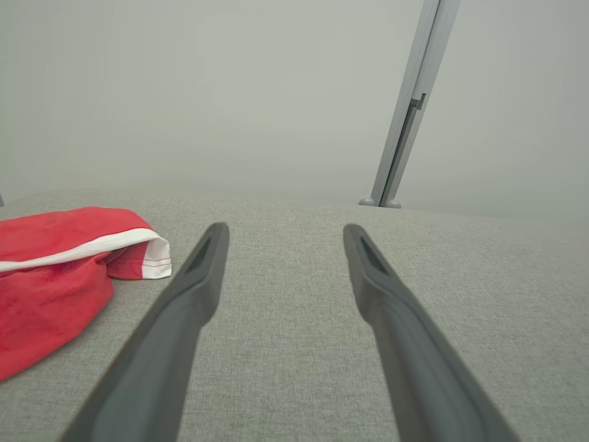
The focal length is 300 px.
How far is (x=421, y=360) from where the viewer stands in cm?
6.2

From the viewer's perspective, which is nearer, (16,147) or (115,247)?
(115,247)

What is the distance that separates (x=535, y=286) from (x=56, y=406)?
430mm

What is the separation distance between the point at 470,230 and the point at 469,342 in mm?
221

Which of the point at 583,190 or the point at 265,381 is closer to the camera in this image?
the point at 265,381

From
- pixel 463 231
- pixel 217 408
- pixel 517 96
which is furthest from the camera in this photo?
pixel 517 96

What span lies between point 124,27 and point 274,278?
1.937 ft

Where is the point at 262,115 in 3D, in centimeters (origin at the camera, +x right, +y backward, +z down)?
(-7.0, -65.1, -23.1)

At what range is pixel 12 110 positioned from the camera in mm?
627

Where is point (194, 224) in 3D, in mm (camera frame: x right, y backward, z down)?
(-119, -357, 5)

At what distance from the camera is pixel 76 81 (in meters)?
0.602

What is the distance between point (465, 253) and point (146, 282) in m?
0.348

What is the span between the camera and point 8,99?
2.011ft

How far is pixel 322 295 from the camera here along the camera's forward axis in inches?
10.77

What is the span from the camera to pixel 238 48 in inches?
22.90

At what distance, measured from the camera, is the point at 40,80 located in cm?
59.6

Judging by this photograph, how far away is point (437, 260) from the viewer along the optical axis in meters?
0.339

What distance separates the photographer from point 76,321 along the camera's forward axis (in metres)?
0.207

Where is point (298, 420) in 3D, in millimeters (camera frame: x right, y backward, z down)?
(2, -187, 123)

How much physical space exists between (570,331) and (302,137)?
0.557 meters

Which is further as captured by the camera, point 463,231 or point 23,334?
point 463,231

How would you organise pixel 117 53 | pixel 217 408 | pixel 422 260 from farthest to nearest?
pixel 117 53 → pixel 422 260 → pixel 217 408

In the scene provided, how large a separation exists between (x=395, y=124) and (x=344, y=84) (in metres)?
0.149
